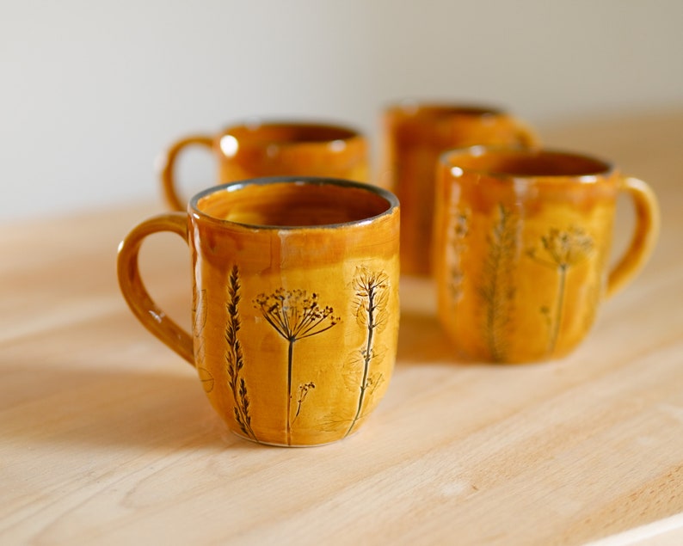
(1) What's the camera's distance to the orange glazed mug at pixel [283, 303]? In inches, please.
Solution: 19.6 in
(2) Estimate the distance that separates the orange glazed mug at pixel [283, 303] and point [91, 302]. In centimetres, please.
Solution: 20.5 cm
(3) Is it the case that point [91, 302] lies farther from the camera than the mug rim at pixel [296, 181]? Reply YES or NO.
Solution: YES
